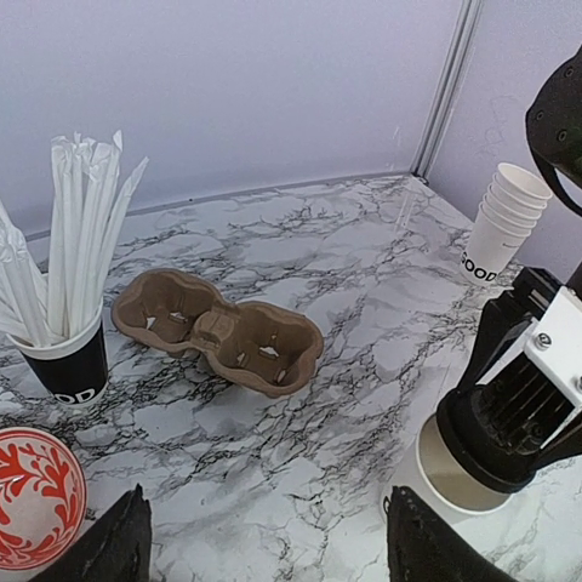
From the wrist camera view, how far is the red-patterned bowl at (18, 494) from the fingertips? Roughly is fine. Spell it out.
Answer: Twelve inches
Under 7 inches from my fingertips to the brown pulp cup carrier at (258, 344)? (Y/N)
Answer: N
